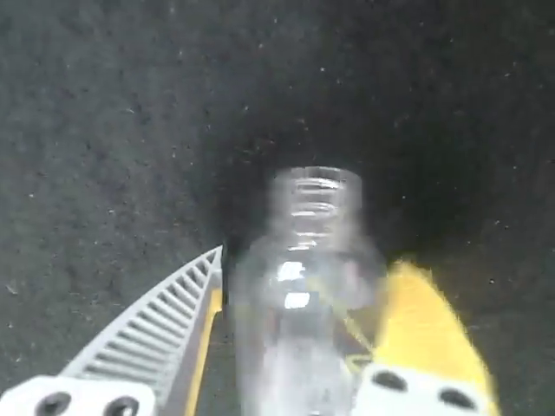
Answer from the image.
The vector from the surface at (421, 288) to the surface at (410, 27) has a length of 6.8 centimetres.
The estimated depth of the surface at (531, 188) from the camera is 11.4 centimetres.
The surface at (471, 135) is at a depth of 10.8 centimetres.
